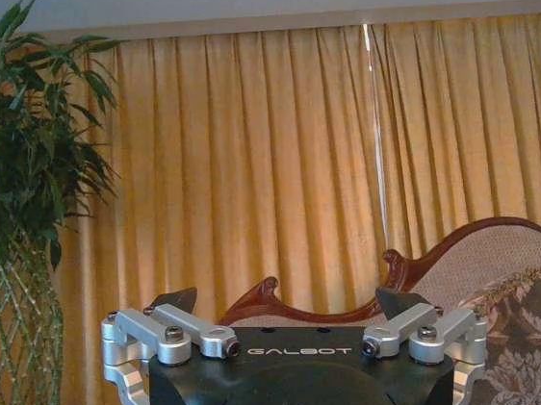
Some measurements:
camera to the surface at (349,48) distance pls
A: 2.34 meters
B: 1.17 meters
A
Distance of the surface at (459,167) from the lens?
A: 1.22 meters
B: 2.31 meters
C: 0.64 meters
B
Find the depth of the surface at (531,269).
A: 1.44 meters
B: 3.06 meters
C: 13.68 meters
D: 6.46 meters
A
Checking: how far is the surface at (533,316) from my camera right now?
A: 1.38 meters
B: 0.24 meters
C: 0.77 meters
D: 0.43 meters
A
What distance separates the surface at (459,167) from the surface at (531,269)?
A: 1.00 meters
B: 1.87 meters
A
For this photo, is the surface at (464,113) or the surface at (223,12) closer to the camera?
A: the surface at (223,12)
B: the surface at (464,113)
A
